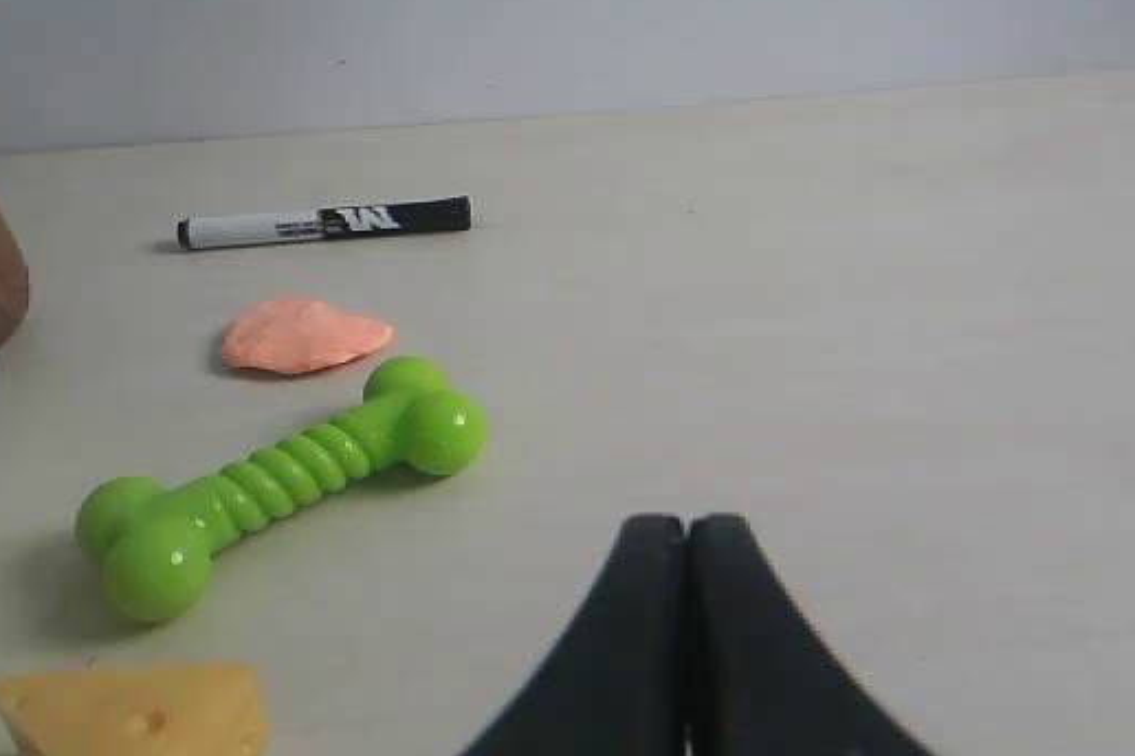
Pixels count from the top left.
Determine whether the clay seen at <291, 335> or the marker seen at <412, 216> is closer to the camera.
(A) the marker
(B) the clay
B
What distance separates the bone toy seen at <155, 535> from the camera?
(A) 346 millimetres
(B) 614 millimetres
A
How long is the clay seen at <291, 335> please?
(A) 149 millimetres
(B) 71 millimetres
B
